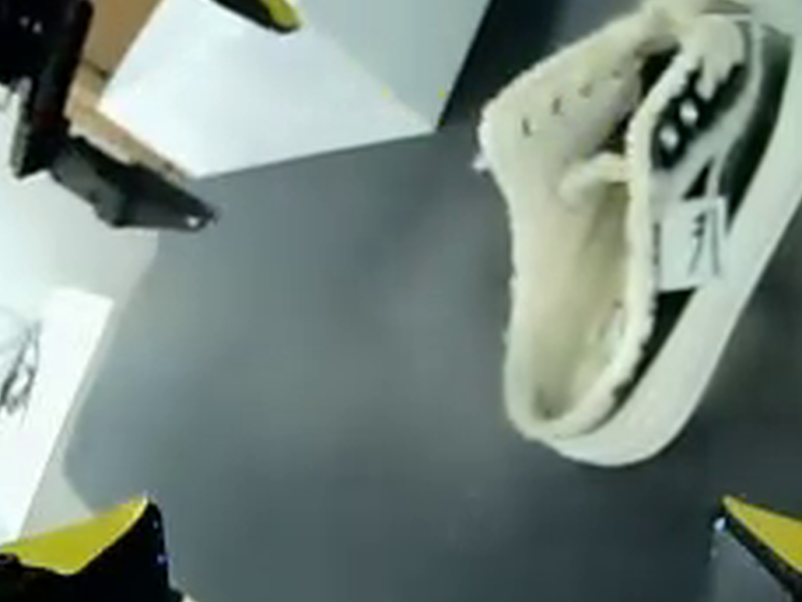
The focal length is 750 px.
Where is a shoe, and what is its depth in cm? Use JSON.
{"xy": [653, 159], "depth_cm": 26.2}
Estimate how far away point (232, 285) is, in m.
0.612
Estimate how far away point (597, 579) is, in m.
0.286
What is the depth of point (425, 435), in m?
0.390
